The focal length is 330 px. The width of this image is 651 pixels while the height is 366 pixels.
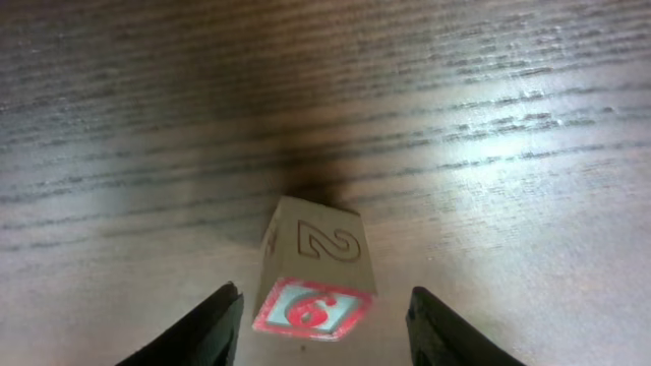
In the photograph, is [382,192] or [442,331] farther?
[382,192]

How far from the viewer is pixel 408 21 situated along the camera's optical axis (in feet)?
0.244

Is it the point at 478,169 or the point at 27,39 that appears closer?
the point at 27,39

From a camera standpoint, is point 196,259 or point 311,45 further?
point 196,259

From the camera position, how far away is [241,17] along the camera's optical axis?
7.2 centimetres

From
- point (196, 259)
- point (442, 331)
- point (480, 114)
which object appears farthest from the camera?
point (196, 259)

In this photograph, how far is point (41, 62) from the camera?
75 mm

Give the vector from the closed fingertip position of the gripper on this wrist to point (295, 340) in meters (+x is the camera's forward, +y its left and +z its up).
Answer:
(0.075, 0.014, -0.047)

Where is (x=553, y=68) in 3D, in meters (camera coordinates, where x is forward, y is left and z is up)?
(0.083, -0.059, 0.029)

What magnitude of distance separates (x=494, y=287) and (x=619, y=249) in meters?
0.051

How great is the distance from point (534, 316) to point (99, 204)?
202 millimetres

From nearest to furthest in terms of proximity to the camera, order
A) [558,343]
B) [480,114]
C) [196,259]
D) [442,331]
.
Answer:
[442,331] < [480,114] < [196,259] < [558,343]

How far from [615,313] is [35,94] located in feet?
0.850

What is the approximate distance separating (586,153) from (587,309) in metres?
0.113

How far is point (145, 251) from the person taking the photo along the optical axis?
4.70 inches

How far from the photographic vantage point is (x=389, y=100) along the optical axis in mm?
87

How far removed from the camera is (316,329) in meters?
0.099

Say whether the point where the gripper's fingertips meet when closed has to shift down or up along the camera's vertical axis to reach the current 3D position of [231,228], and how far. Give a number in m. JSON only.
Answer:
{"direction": "up", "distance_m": 0.019}

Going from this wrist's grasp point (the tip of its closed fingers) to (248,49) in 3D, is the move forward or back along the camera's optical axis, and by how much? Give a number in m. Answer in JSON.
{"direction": "back", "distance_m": 0.019}

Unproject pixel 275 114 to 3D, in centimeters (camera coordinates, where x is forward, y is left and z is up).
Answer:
(8.7, 1.3, 1.8)

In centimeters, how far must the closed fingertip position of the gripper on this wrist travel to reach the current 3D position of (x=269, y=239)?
2.6

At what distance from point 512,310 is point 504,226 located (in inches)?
2.71

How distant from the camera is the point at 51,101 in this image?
8.1 cm

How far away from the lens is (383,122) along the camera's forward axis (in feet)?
0.298

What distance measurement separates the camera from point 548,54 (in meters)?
0.081

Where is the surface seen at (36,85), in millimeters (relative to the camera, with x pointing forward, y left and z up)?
(79, 69, 23)

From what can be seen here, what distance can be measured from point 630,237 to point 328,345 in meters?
0.144
